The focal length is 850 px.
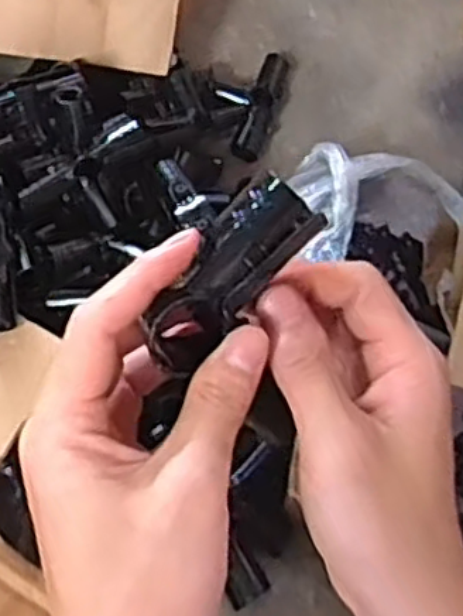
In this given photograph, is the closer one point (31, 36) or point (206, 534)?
point (206, 534)

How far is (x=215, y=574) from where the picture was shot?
0.945 ft

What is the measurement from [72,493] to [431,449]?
0.13 meters

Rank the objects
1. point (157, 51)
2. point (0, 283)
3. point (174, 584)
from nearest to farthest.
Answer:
point (174, 584), point (0, 283), point (157, 51)

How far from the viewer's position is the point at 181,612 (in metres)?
0.28

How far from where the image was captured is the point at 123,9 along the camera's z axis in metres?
0.88

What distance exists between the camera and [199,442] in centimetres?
29.6

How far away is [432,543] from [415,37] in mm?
823

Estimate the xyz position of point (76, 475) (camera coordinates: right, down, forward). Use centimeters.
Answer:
(-5.1, 5.3, 29.5)

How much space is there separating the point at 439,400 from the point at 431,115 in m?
0.72

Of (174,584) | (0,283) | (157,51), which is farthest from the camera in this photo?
(157,51)

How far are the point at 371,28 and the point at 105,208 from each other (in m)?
0.44

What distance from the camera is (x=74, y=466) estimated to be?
296 mm

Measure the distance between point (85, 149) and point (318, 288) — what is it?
1.669ft

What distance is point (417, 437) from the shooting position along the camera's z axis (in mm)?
319

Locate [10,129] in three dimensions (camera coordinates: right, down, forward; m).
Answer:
(-0.208, -0.168, 0.784)

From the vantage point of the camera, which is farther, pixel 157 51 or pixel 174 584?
pixel 157 51

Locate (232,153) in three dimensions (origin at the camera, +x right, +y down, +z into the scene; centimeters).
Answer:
(0.1, -17.0, 92.0)

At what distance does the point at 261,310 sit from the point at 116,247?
47.5cm

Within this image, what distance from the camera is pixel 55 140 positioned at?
81.7cm

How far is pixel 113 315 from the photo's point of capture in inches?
11.96

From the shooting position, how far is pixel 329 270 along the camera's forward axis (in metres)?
0.34

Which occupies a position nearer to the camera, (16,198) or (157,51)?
(16,198)
